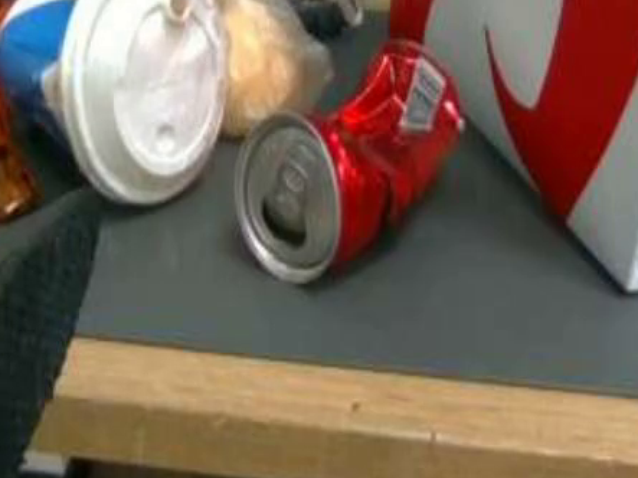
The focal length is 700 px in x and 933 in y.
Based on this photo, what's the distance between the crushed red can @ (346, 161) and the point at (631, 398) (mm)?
127

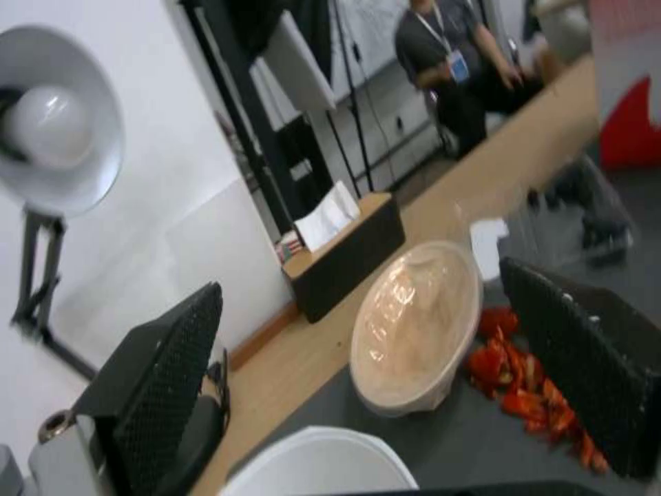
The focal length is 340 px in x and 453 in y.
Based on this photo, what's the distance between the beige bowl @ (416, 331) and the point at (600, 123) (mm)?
362

